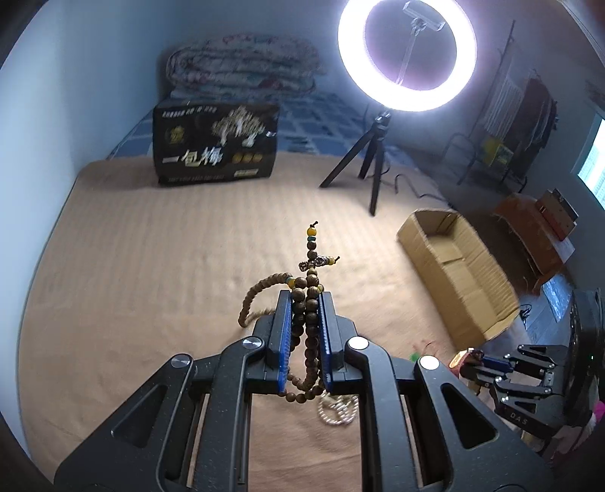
From the camera, how far is pixel (107, 177)?
Answer:
358 mm
Could you tell me how far apart pixel (269, 358) and pixel (455, 150) really are?
Answer:
2318 mm
depth of pixel (238, 138)
Answer:
389 mm
Where along the depth axis is pixel (269, 358), counting from the camera?
Answer:
73 mm
